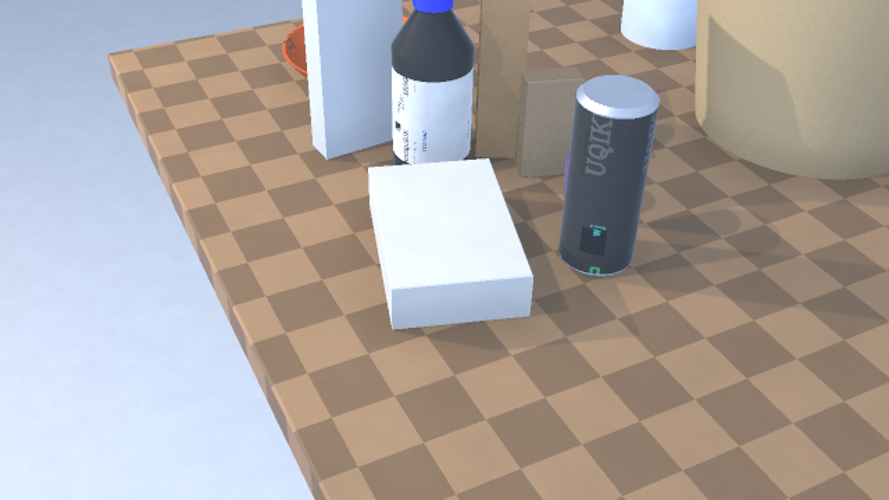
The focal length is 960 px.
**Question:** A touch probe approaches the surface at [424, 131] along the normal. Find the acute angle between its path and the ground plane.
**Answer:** 0°

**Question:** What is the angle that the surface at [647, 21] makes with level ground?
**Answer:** 89°

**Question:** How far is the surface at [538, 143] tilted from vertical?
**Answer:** 0°

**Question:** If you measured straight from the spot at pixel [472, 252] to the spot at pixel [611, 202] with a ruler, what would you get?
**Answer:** 3.8 inches

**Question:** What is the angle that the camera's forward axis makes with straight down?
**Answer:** 52°

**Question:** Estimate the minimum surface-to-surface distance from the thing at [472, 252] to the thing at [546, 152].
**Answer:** 1.5 inches

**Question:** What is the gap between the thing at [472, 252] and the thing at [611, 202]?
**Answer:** 1.4 inches

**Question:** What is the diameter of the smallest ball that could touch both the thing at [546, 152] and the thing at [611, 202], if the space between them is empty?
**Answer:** 3.2 inches

